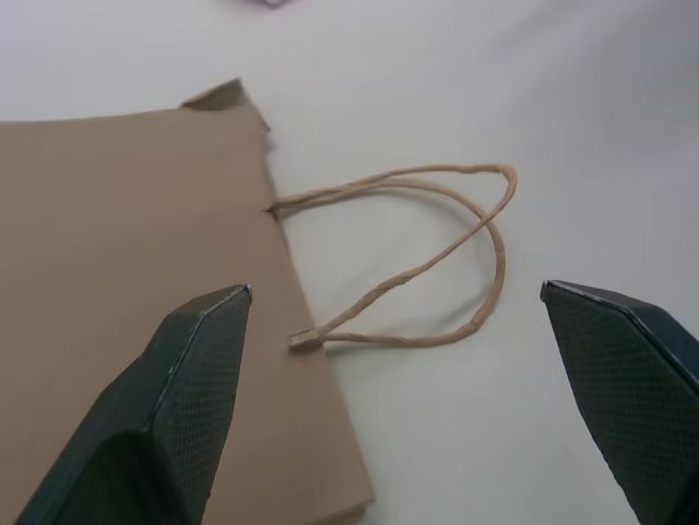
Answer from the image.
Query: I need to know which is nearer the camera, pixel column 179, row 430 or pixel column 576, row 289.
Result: Pixel column 179, row 430
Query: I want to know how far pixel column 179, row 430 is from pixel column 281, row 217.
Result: 0.145 meters
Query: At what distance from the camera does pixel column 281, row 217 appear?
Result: 0.201 meters
